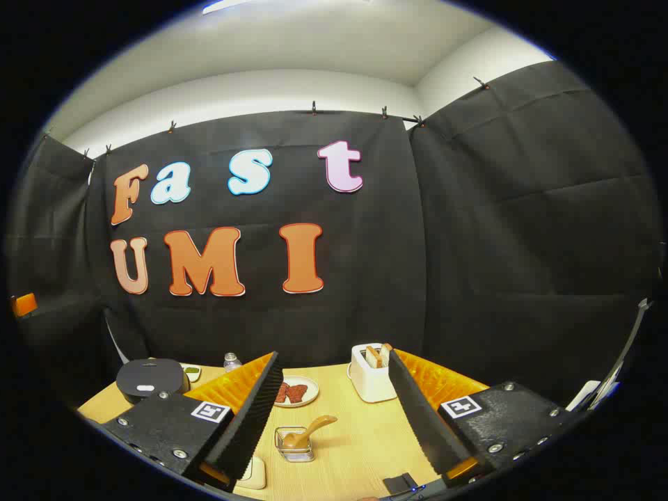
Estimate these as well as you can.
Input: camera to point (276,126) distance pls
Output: 0.883 m
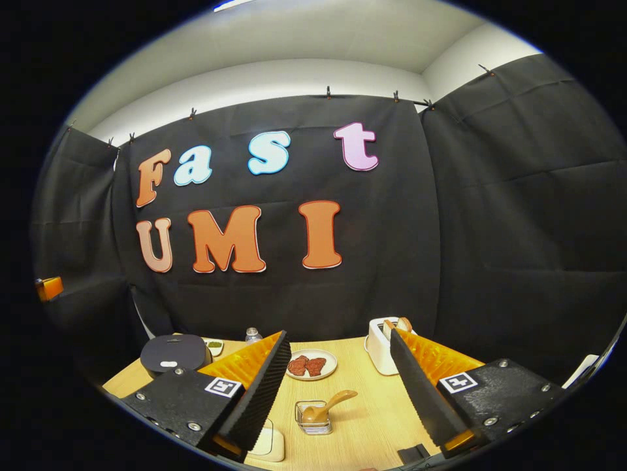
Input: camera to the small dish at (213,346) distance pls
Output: 0.740 m
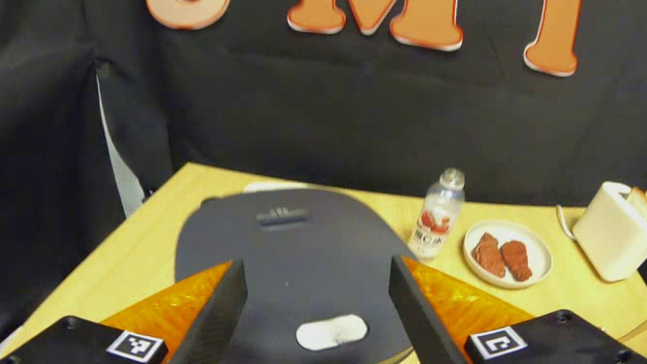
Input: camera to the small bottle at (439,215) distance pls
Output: 0.462 m
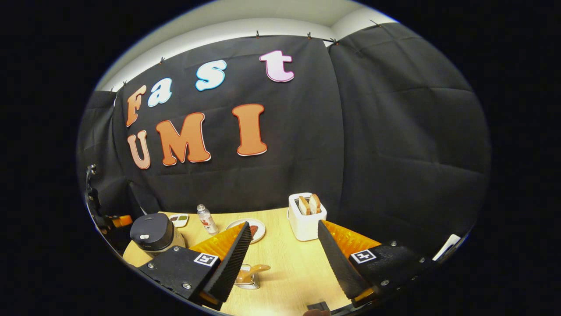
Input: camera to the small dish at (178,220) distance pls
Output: 0.636 m
